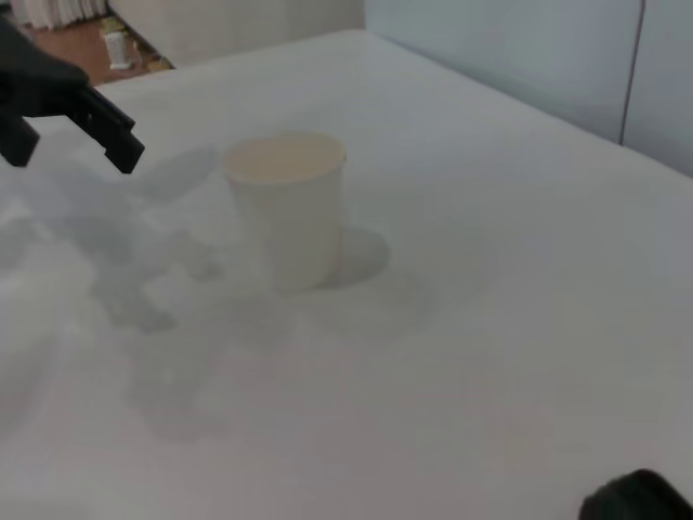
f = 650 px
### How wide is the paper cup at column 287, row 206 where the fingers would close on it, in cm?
5.8

